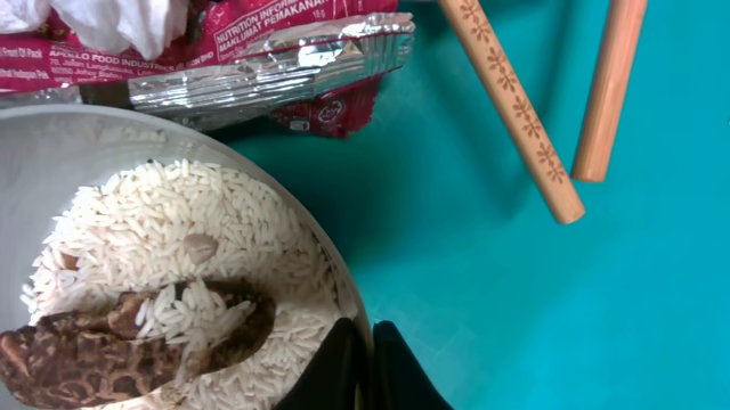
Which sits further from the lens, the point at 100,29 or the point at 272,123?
The point at 272,123.

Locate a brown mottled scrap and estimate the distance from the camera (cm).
69,359, 9.1 centimetres

